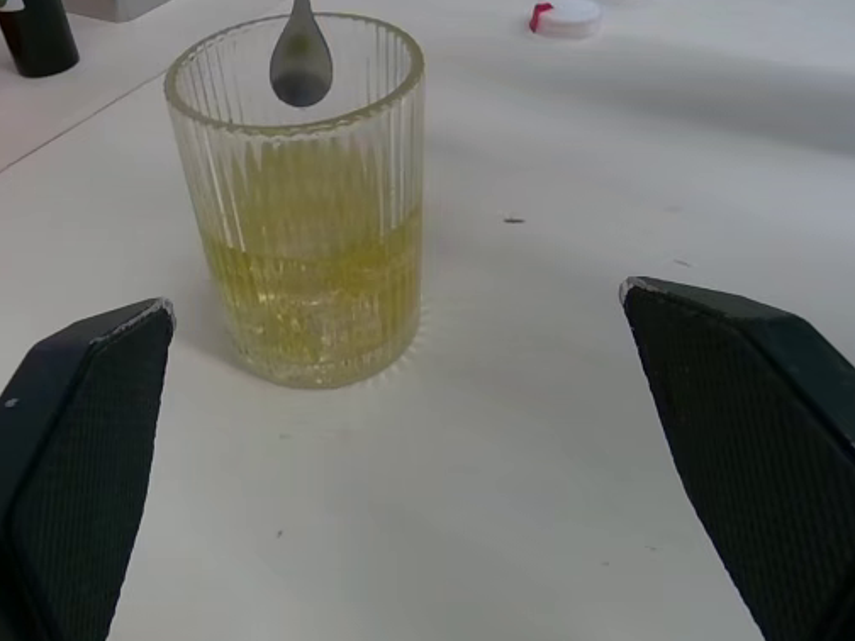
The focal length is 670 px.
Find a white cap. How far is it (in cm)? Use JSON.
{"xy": [562, 16], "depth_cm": 38.3}
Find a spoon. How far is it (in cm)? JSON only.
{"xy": [301, 66], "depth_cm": 19.2}
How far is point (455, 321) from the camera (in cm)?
22.8
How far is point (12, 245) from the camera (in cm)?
28.4
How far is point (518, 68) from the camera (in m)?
0.361
